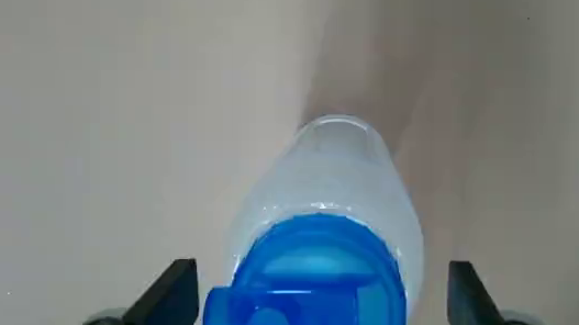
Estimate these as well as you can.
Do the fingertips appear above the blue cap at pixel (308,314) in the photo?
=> yes
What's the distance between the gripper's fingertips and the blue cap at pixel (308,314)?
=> 2 centimeters
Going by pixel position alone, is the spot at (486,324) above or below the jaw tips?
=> below
